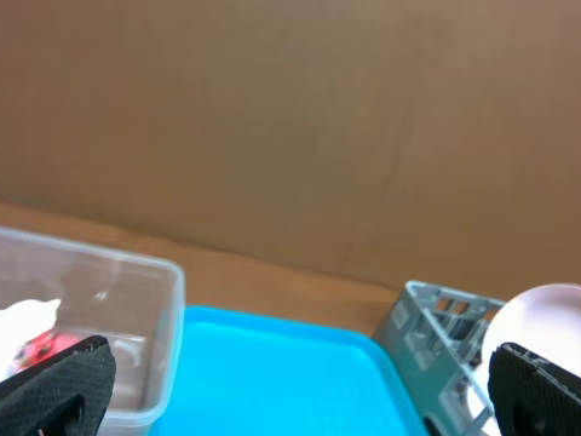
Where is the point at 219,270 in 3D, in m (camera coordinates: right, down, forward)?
(-0.110, 0.082, 0.618)

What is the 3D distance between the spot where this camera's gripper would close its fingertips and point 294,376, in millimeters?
403

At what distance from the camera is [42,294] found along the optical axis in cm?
39.8

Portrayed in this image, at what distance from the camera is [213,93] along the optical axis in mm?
559

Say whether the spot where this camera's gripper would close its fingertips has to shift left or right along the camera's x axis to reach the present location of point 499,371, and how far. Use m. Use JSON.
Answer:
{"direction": "right", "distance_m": 0.047}

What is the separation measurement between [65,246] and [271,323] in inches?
10.28

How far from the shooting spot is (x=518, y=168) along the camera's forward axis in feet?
2.235

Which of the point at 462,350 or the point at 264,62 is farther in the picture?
the point at 462,350

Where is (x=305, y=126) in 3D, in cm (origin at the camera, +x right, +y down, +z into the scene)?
(2.3, -13.8, 59.6)

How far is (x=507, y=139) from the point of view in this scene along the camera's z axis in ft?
2.137

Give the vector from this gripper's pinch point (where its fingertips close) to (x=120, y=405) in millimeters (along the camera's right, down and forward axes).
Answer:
(-158, 137, 267)

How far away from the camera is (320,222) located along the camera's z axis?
0.678 metres

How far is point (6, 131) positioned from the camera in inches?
21.65

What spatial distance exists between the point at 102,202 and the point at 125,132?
0.394 ft

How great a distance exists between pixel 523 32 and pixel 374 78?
0.772 ft

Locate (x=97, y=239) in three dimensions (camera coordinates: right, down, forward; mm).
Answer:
(-280, 31, 579)

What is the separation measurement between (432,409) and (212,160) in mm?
448

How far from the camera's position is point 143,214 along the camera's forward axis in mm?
631

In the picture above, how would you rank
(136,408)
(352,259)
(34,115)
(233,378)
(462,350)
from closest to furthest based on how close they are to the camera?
(136,408), (233,378), (34,115), (462,350), (352,259)

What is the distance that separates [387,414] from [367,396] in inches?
1.23

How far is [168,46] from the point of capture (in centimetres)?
52.5

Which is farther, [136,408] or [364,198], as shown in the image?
[364,198]

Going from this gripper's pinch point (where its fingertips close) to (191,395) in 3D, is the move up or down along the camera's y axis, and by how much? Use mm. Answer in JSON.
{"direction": "down", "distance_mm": 143}

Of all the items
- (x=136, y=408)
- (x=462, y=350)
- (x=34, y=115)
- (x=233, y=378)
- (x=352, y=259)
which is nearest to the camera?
(x=136, y=408)

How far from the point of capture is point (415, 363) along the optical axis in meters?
0.497

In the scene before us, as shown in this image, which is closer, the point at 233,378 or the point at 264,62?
the point at 233,378

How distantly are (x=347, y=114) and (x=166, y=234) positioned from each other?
34.8 centimetres
